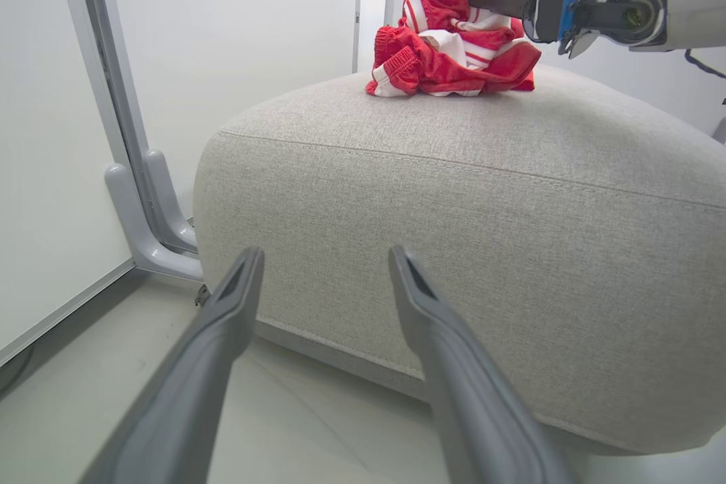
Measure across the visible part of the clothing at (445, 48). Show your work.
True size ≈ 16.1 cm
Opposite edges: (375, 48), (537, 48)
Size in pixels = 537 - 375 = 162 px
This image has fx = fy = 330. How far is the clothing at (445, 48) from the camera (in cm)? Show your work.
Depth = focal length * true size / size in pixels = 330 * 16.1 / 162 = 32.8 cm
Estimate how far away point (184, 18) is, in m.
0.58
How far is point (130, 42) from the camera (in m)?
0.49
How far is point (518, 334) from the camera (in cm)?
26.7
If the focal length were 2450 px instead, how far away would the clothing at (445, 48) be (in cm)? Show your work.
Depth = focal length * true size / size in pixels = 2450 * 16.1 / 162 = 243.5 cm
